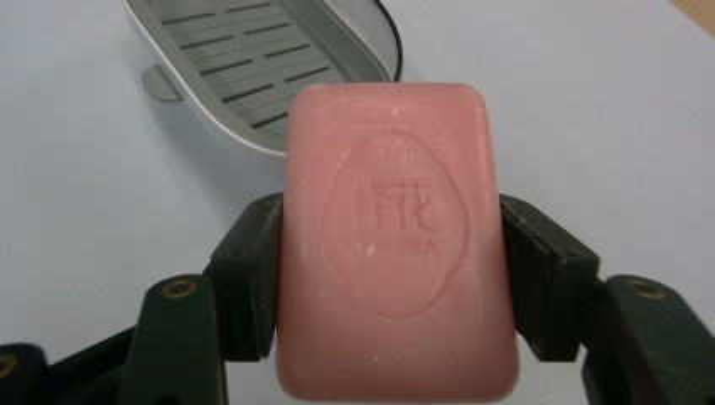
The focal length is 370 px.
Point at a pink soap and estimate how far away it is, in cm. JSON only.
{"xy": [398, 334], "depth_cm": 6.9}
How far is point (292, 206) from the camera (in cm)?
7.7
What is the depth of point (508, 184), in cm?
18.9
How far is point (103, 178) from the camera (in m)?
0.174
